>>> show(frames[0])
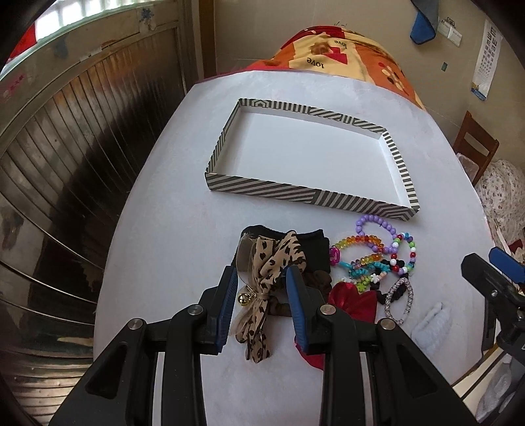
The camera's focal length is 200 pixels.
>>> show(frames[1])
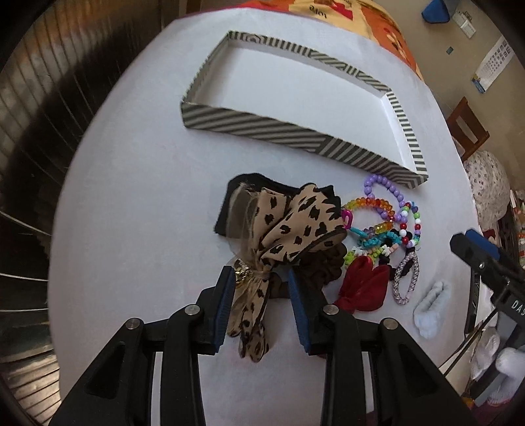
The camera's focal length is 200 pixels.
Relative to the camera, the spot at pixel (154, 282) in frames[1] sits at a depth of 14.2 cm.
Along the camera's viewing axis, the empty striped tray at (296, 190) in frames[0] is 25.4 cm out.
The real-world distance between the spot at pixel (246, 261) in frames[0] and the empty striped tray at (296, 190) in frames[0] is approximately 11.6 cm.
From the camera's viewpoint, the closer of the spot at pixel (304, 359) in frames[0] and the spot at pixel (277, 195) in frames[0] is the spot at pixel (304, 359) in frames[0].
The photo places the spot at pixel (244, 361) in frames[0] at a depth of 17.6 cm.
